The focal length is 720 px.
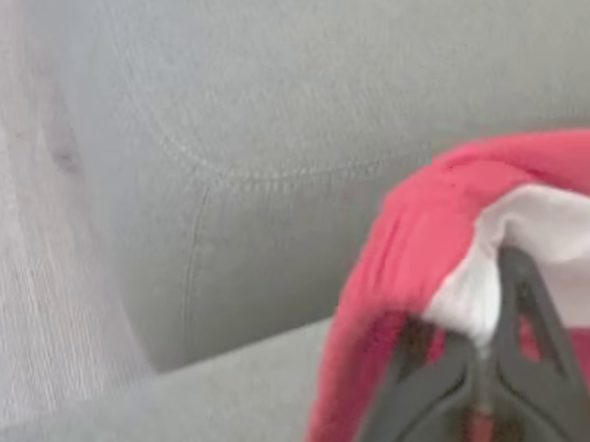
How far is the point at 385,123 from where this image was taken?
503 millimetres

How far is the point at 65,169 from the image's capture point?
94.5 cm

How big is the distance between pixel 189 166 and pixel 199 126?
0.093 ft

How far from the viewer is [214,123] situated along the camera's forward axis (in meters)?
0.500

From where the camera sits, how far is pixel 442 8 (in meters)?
0.569

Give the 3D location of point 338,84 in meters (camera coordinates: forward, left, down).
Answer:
(0.513, -0.031, -0.097)

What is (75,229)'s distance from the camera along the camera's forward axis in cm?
88.7

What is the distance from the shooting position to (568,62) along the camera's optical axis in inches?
21.68

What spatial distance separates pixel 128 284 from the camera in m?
0.568

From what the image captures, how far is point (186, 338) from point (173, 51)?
0.204 m

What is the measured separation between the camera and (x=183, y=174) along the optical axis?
0.495 metres

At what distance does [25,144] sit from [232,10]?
1.648ft

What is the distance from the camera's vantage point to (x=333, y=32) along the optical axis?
0.541 metres

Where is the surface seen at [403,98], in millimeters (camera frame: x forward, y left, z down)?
(512, -77, -88)

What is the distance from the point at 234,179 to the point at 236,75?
3.18 inches

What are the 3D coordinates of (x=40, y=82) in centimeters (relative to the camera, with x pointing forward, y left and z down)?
(105.0, 32.8, -18.4)
